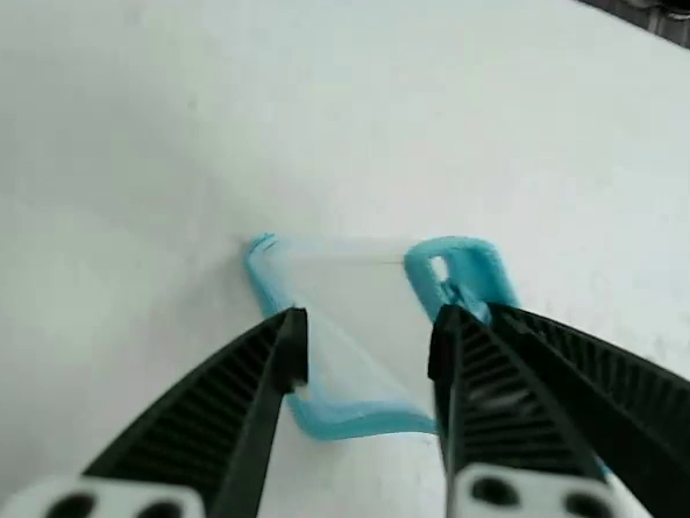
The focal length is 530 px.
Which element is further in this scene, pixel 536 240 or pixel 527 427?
pixel 536 240

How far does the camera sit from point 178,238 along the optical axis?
30.2 centimetres

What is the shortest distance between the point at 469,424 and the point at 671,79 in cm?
38.9

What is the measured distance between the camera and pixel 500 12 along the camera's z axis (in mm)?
353

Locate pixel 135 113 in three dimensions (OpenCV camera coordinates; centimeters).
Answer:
(-12.1, -8.4, 30.1)

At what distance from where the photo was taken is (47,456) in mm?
282

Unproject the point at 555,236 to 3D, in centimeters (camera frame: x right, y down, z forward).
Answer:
(13.7, -1.5, 35.1)

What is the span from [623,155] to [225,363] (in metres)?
0.344

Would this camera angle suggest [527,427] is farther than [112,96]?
No

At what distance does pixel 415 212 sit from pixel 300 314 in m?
0.210

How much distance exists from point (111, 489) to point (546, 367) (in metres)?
0.087

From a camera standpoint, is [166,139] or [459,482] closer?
[459,482]

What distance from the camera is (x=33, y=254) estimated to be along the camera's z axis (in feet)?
0.936

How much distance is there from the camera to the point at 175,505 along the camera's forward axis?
73 millimetres

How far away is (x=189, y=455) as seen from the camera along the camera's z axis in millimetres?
85

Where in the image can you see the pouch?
[351, 310]

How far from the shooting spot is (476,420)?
0.086 meters

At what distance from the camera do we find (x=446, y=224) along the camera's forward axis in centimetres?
33.6
